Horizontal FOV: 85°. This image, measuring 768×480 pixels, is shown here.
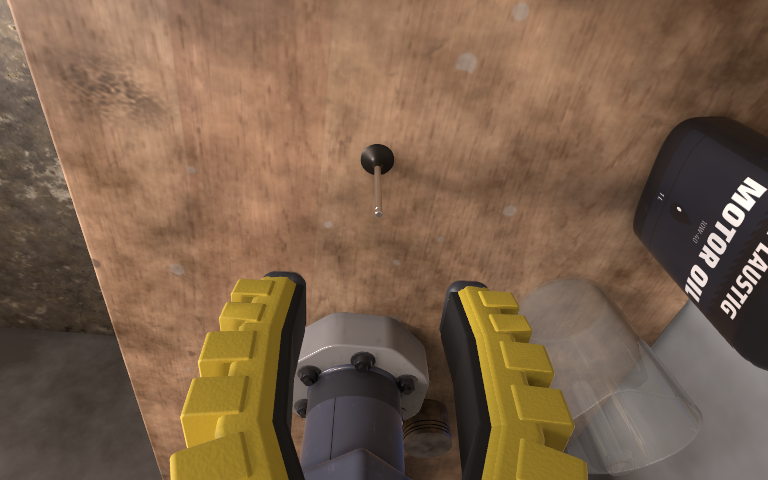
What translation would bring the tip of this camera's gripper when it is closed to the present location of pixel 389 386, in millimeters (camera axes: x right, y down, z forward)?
(8, 124, 313)

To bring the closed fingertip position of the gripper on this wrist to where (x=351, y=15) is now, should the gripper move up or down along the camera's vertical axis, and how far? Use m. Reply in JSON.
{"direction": "up", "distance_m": 0.180}

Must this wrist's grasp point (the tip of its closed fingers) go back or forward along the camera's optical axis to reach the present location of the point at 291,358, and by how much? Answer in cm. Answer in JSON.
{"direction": "back", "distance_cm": 2.0}

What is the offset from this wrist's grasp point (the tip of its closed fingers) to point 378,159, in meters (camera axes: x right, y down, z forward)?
(-0.002, -0.092, 0.218)

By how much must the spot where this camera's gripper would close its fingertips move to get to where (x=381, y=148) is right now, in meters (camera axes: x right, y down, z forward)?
(0.000, -0.101, 0.219)

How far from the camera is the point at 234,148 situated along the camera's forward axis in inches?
13.33

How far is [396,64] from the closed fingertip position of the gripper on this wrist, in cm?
24.1

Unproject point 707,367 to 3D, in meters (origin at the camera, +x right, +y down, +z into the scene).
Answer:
(0.331, 0.130, 0.427)

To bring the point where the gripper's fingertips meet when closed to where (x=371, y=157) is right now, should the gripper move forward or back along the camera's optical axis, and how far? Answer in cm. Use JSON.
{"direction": "forward", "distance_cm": 22.1}

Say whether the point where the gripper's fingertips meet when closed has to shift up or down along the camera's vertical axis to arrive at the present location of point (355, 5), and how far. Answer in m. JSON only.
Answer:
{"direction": "up", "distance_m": 0.185}

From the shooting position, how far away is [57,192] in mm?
1344

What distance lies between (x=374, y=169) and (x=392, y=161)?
16mm

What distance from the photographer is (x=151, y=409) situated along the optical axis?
55.0cm

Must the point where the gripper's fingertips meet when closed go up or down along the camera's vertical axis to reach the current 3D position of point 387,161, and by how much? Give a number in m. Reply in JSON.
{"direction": "up", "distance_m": 0.092}

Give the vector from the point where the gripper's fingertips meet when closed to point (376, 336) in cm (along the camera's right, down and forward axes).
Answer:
(-0.6, 7.2, 31.1)

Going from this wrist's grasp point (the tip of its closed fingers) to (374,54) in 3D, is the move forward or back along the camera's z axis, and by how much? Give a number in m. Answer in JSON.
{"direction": "forward", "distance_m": 0.180}

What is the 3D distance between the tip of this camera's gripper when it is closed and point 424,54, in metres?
0.243

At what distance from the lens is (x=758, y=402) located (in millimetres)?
374

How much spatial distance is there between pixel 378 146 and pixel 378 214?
0.083m
